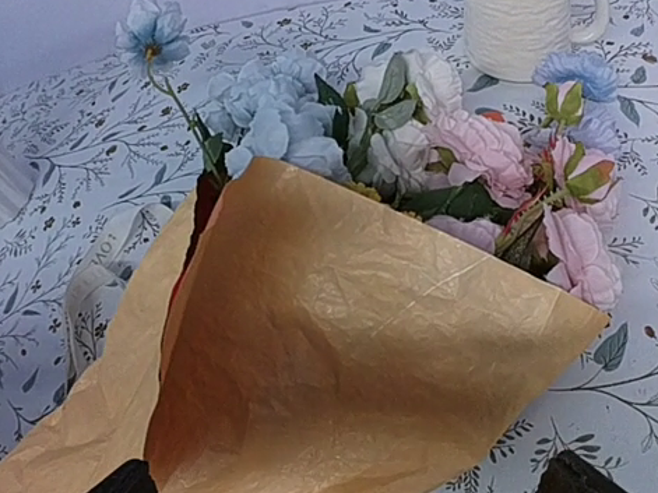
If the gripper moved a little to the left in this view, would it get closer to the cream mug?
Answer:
no
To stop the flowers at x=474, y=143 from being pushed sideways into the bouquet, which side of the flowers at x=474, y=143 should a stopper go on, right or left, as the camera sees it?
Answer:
left
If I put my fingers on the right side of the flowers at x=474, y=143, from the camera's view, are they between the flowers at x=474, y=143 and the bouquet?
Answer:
no
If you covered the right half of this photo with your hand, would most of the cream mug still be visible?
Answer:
no
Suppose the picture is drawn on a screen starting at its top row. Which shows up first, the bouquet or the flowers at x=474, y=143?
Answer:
the flowers
